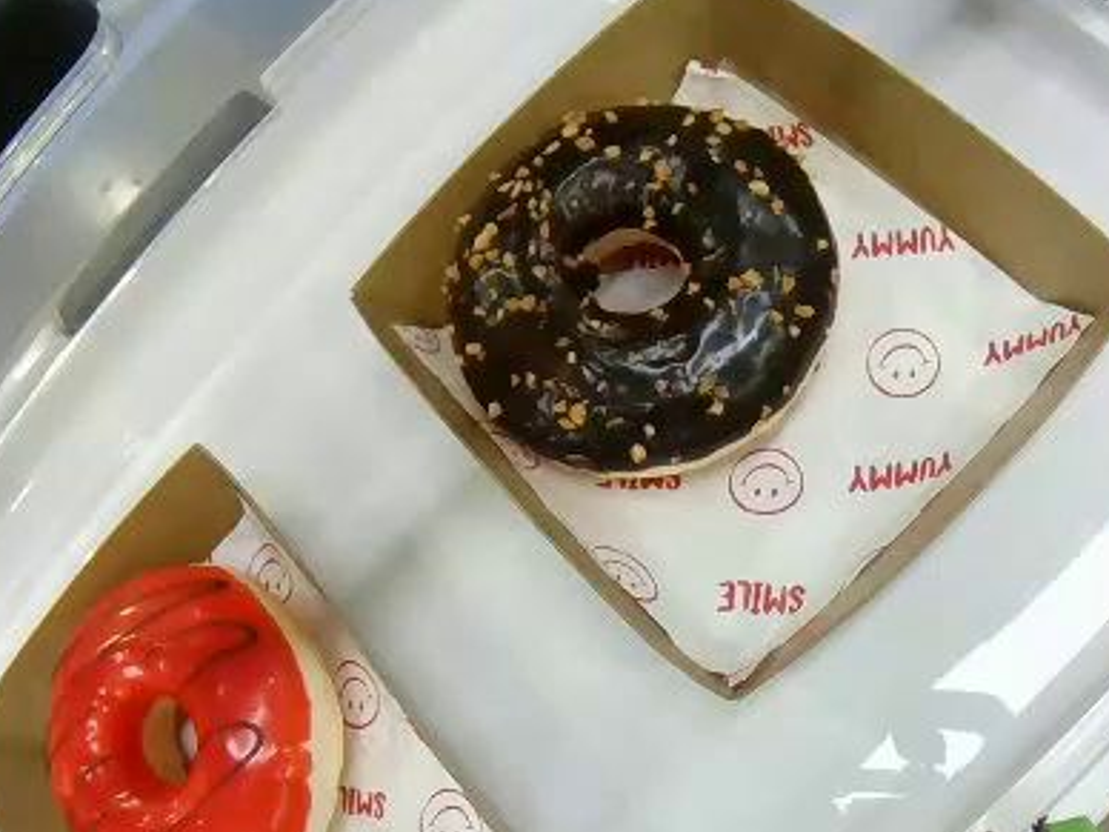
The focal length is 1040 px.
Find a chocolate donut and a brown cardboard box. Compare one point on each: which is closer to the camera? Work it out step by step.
Chocolate donut: at (604, 390), depth ~ 23.8 cm
Brown cardboard box: at (713, 12), depth ~ 26.2 cm
Comparison: 23.8 < 26.2
Closer: chocolate donut
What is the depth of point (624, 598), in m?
0.24
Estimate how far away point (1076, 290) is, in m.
0.24
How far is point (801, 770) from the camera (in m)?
0.24
